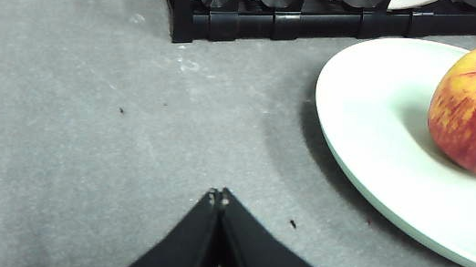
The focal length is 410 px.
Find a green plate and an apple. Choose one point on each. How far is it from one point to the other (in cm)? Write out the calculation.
Green plate: pixel (367, 119), depth ≈ 28.4 cm
Apple: pixel (471, 109), depth ≈ 22.7 cm
Gap in the image plane ≈ 3.7 cm
Depth gap = 28.4 - 22.7 = 5.7 cm
Total distance = √(gap in the image plane² + depth gap²) = √(3.7² + 5.7²) = 6.8 cm
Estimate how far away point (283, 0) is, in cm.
34.5
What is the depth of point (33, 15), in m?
0.326
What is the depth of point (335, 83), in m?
0.288
